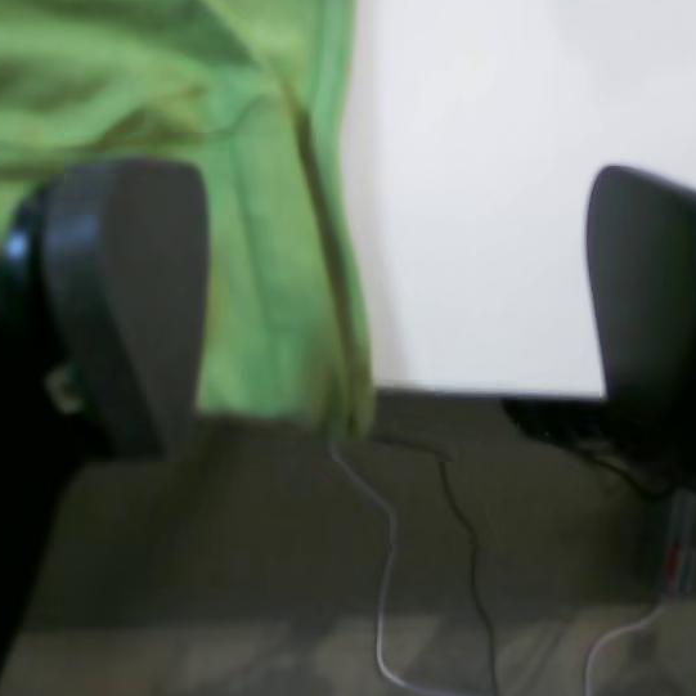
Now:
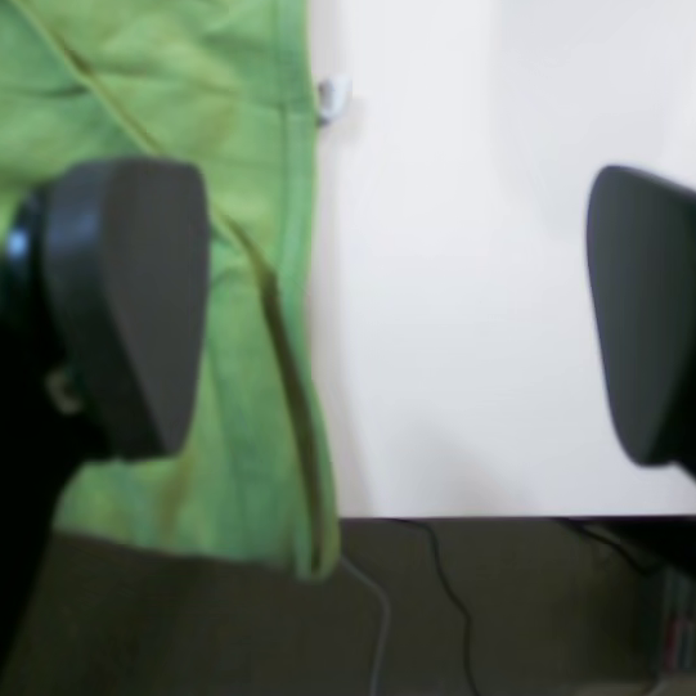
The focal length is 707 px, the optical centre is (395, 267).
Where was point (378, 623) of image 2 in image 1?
[387, 539]
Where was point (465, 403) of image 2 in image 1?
[507, 266]
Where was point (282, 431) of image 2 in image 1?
[316, 275]
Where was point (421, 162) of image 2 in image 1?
out of view
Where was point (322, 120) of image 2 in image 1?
out of view
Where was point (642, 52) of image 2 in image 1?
out of view
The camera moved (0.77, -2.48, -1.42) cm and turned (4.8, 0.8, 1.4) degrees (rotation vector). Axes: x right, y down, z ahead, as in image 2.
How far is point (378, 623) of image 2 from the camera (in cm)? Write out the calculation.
In image 1: (387, 539)
Lens distortion: small
Without the rotation = (387, 539) rotated by (-4.8, -0.8, -1.4) degrees = (384, 610)
Parallax in y = 610 - 623 = -13 px
Pixels from centre = 610 - 267 = 343 px
Depth = (focal length * move down - pixels from centre * move ahead) / parallax = (707 * (-2.48) - 343 * (-1.42)) / (-13) = (-1753.36 - (-487.06)) / (-13) = -1266.3 / (-13) = 97.4 cm
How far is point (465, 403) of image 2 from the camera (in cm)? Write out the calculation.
In image 1: (507, 266)
Lens distortion: small
Without the rotation = (507, 266) rotated by (-4.8, -0.8, -1.4) degrees = (498, 323)
Parallax in y = 323 - 403 = -80 px
Pixels from centre = 323 - 267 = 56 px
Depth = (focal length * move down - pixels from centre * move ahead) / parallax = (707 * (-2.48) - 56 * (-1.42)) / (-80) = (-1753.36 - (-79.52)) / (-80) = -1673.84 / (-80) = 20.9 cm
